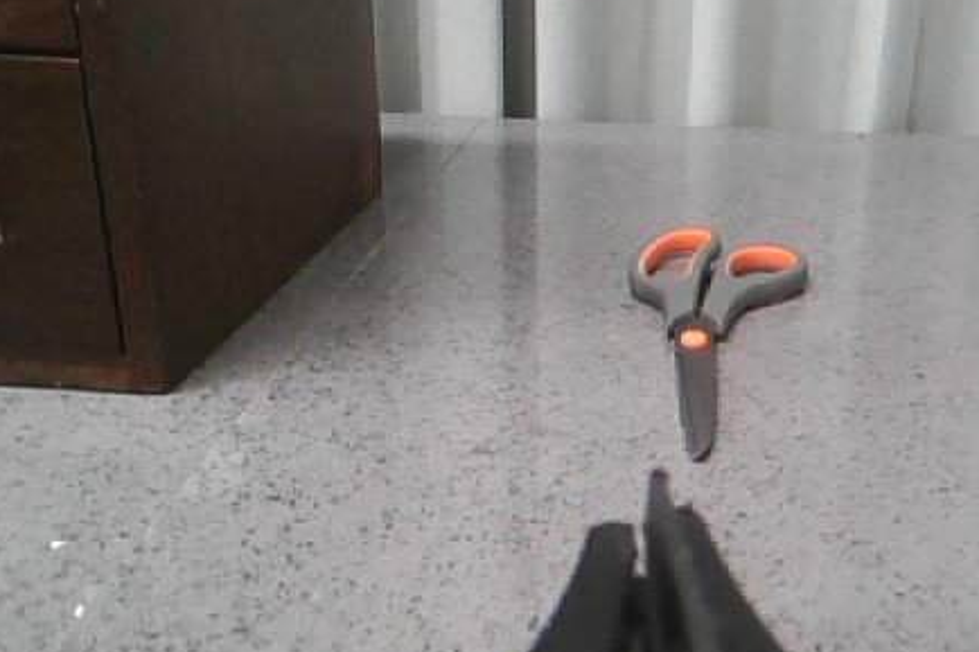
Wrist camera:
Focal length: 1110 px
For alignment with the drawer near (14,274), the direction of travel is left.
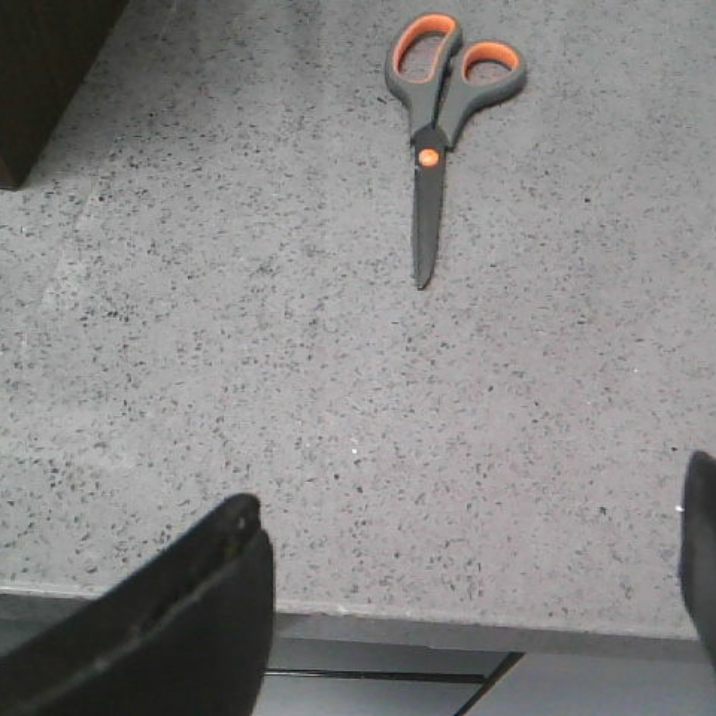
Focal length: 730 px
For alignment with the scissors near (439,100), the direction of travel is left.
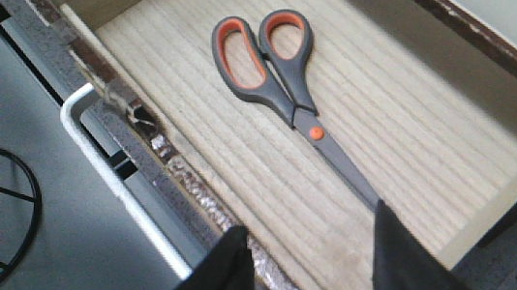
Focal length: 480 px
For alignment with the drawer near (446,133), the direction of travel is right.
